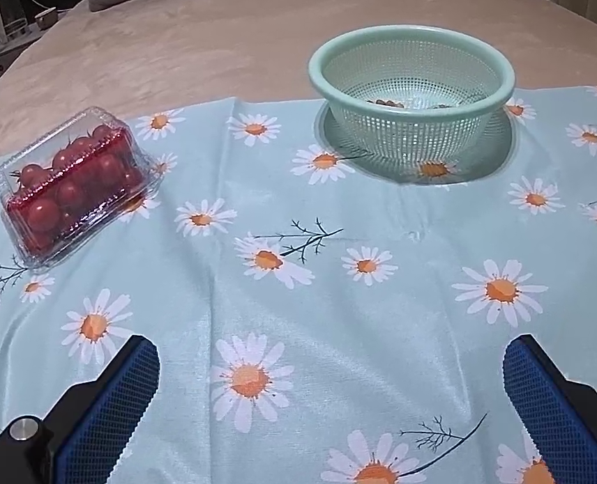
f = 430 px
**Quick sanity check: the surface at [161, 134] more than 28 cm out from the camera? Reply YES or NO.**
YES

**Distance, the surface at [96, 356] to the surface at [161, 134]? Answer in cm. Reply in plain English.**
The Euclidean distance from the surface at [96, 356] to the surface at [161, 134] measures 28.5 cm.

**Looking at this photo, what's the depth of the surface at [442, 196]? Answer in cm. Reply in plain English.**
The camera is separated from the surface at [442, 196] by 36.1 cm.

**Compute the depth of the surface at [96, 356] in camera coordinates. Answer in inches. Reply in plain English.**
The surface at [96, 356] lies at roughly 10.9 in from the camera.

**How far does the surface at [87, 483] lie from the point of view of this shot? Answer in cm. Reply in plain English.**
Relative to the camera, the surface at [87, 483] sits at a depth of 7.1 cm.

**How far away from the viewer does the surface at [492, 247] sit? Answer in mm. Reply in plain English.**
The depth of the surface at [492, 247] is 315 mm.

